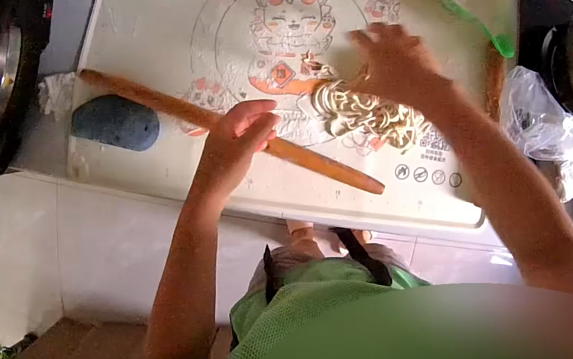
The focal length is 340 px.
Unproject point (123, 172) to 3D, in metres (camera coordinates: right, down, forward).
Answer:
(-0.258, -0.013, 0.496)

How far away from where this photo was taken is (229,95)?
47.5 centimetres

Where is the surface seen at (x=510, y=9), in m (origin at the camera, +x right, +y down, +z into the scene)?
(0.350, -0.282, 0.413)

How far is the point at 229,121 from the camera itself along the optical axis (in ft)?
1.209

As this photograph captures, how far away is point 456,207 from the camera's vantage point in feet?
1.614

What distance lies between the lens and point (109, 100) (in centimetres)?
47.6

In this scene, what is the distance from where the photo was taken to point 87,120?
48.0 cm

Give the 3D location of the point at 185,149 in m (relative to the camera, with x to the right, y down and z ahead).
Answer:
(-0.149, -0.045, 0.487)

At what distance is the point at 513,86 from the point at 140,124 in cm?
56.7

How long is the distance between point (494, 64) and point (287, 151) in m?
0.355

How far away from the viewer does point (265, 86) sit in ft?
1.557

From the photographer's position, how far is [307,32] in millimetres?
466

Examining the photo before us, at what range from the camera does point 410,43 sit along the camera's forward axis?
1.137 ft

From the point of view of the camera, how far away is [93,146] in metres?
0.489
